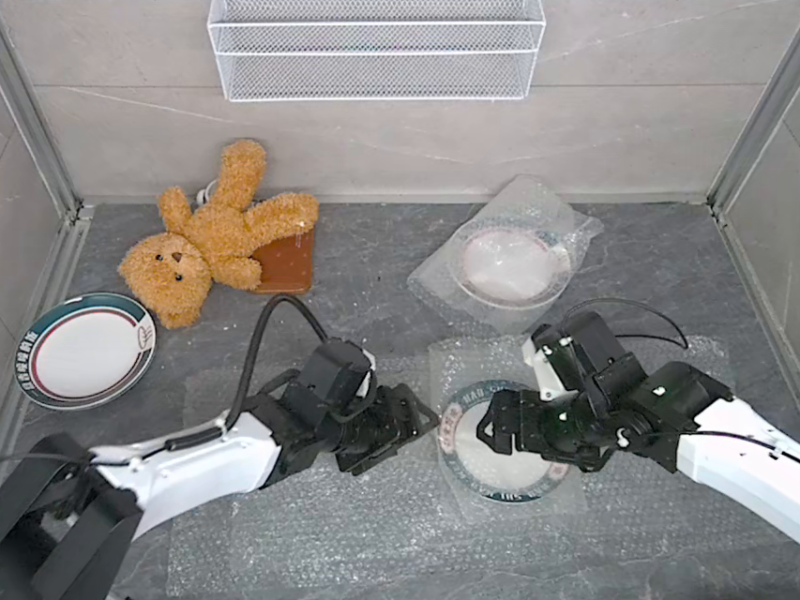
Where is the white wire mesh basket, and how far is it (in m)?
(448, 48), 0.896 m
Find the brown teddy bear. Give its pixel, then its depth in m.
(172, 277), 1.019 m
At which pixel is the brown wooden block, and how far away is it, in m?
(287, 261), 1.107 m
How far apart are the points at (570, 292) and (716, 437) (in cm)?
58.0
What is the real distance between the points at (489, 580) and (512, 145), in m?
0.692
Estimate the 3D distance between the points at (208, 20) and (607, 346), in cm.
61.4
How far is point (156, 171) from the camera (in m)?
1.213
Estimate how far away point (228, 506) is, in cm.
88.1
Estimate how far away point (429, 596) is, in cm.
81.6
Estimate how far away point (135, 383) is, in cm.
97.0
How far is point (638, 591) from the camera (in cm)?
82.0
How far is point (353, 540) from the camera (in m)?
0.852
